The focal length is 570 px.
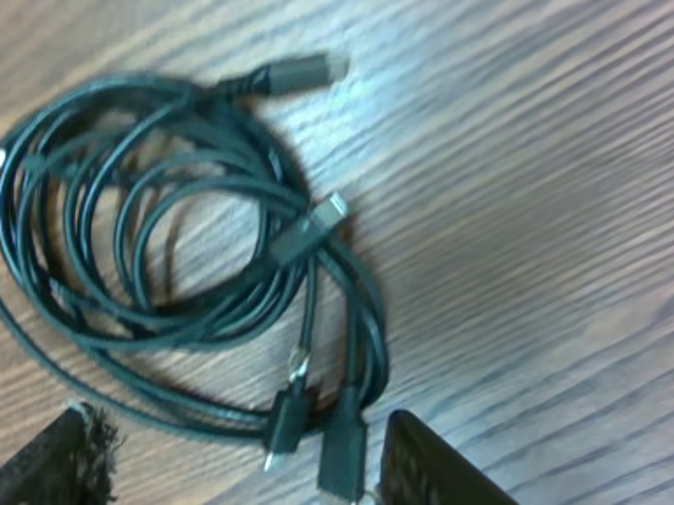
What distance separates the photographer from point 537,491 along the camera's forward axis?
0.684 ft

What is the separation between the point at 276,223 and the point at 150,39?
0.08 meters

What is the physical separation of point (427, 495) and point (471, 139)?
0.455ft

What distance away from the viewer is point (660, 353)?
0.20 m

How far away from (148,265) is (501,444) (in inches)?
5.50

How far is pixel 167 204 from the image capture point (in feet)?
0.63

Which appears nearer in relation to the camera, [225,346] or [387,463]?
[387,463]

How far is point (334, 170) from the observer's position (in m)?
0.20

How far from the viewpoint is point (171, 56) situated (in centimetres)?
19.6

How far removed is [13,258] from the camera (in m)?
0.19

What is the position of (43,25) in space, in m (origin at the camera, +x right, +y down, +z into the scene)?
(-0.110, -0.086, 0.197)

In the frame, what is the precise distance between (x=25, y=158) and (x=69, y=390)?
9.4cm

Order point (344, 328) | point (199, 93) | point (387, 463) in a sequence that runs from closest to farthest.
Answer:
point (387, 463) → point (199, 93) → point (344, 328)

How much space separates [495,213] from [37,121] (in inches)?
6.25

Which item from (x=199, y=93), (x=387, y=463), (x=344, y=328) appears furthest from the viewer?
(x=344, y=328)

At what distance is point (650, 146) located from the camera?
190mm

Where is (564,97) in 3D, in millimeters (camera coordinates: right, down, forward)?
(71, -49, 189)

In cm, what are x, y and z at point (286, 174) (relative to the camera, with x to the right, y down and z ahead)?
(-1.7, -2.7, 19.3)

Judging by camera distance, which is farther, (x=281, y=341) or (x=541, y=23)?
(x=281, y=341)

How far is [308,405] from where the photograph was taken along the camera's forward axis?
0.626 feet

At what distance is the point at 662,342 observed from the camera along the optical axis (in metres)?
0.20

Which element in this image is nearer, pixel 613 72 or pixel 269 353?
pixel 613 72
